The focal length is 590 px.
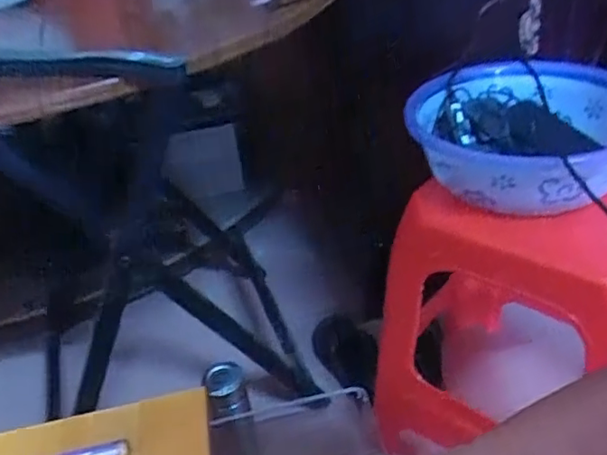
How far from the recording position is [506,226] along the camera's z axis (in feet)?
2.341

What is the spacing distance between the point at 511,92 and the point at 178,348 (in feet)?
2.728

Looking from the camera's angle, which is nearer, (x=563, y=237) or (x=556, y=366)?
(x=563, y=237)

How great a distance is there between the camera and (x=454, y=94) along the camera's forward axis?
0.840 meters

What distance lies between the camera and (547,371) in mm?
1323

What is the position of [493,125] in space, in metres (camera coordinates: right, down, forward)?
(0.259, -0.139, 0.802)

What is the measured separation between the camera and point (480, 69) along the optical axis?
0.863 metres

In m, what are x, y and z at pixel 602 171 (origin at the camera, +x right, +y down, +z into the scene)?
(0.330, -0.061, 0.650)

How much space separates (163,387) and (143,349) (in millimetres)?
105

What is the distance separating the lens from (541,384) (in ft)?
4.370

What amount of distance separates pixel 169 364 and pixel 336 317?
38.0 cm

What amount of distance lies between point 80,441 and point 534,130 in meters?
0.715

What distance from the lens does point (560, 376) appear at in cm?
133.6

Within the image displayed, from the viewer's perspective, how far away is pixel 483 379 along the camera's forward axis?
1296 millimetres

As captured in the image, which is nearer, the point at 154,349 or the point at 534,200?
the point at 534,200

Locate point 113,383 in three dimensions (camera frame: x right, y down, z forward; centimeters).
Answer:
(-39.3, 32.2, 122.9)

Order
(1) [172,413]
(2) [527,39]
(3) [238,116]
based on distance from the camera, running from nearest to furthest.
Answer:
(1) [172,413] < (3) [238,116] < (2) [527,39]

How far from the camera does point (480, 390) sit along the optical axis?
51.40 inches

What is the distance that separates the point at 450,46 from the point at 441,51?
23mm

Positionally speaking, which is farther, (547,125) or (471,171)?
(547,125)

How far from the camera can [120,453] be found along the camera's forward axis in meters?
0.439

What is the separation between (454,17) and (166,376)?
2.996ft

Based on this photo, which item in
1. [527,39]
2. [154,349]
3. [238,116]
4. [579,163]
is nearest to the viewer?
[579,163]
